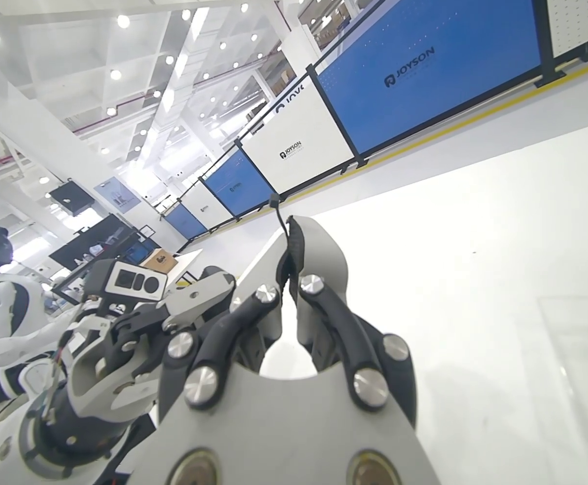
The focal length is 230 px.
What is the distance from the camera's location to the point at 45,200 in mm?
4408

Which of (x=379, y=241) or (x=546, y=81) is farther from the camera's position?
(x=546, y=81)

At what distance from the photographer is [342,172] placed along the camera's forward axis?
2469mm

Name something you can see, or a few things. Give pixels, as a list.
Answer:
- black zip tie (280, 216)

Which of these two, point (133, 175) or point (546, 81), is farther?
point (133, 175)

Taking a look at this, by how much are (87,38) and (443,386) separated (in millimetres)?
7134

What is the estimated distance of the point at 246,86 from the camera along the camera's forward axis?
5.886m

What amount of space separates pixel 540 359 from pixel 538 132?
166.3 cm

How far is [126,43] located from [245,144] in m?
4.643

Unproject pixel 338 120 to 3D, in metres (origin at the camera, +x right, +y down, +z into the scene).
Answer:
(0.464, -1.235, 2.207)

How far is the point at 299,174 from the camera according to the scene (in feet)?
9.261

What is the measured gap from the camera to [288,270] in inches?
4.55

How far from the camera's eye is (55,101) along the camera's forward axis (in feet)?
15.064

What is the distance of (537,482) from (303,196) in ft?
8.824

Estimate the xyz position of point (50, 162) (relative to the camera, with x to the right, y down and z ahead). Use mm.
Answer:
(-4499, -1478, 3989)

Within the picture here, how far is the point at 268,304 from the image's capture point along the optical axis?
0.078 meters

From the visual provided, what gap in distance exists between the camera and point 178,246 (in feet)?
15.402

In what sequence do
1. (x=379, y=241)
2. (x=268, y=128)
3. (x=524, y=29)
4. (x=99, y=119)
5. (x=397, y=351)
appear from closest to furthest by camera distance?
1. (x=397, y=351)
2. (x=379, y=241)
3. (x=524, y=29)
4. (x=268, y=128)
5. (x=99, y=119)
